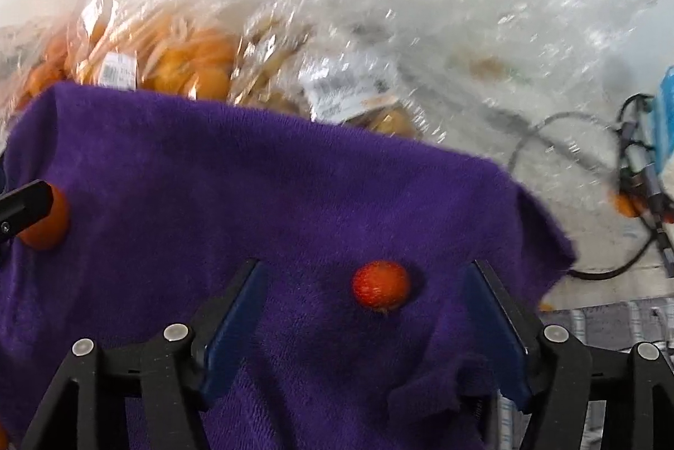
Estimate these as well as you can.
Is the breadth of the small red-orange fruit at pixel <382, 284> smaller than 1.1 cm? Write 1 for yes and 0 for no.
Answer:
0
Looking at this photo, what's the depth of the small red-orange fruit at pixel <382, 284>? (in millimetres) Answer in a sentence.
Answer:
From the viewpoint of this photo, the small red-orange fruit at pixel <382, 284> is 133 mm away.
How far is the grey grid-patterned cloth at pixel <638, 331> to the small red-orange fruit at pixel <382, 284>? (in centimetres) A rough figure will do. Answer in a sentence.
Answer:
The distance separating the grey grid-patterned cloth at pixel <638, 331> and the small red-orange fruit at pixel <382, 284> is roughly 15 cm.
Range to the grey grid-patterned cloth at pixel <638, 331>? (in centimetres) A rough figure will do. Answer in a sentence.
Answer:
The distance between the lens and the grey grid-patterned cloth at pixel <638, 331> is 13 cm.
